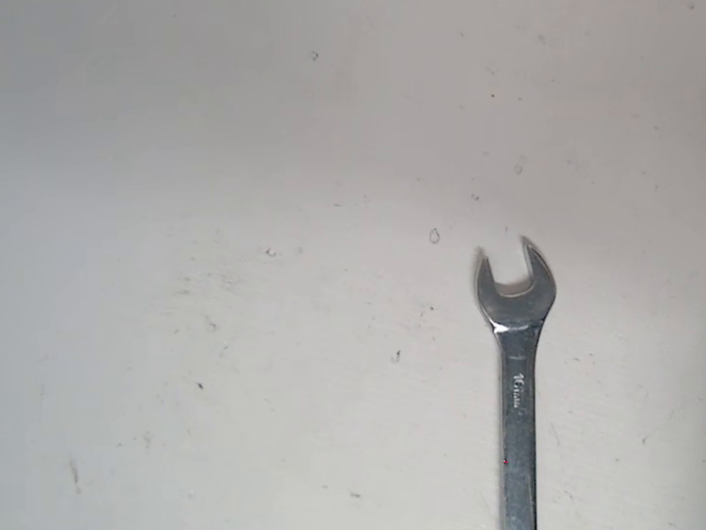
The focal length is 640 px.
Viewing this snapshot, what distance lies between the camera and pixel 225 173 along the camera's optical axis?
0.903 feet

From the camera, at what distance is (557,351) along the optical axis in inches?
10.06

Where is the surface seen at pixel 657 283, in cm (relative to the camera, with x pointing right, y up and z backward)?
(13.2, -0.7, -25.7)

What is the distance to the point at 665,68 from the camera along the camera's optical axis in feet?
0.90

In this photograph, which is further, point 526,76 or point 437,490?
point 526,76

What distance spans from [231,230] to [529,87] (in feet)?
0.44

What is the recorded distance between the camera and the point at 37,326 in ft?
0.88

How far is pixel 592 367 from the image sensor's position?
0.25 meters

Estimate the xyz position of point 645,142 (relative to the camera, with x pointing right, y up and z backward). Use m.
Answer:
(0.130, 0.052, -0.268)

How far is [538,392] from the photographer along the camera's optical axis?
9.97 inches

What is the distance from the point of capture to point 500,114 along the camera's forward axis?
274mm

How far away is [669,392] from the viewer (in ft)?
0.82

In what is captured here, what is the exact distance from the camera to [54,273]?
0.893 feet

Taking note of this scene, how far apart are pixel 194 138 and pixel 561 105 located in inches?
5.92

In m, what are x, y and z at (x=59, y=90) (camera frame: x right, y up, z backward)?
(-0.105, 0.061, -0.284)

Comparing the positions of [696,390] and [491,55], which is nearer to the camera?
[696,390]

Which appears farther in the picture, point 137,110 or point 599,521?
point 137,110

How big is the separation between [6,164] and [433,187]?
15.8 cm

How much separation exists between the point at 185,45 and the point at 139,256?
0.265 feet

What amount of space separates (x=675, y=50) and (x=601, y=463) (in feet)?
0.58

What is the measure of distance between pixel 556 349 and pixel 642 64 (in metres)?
0.13
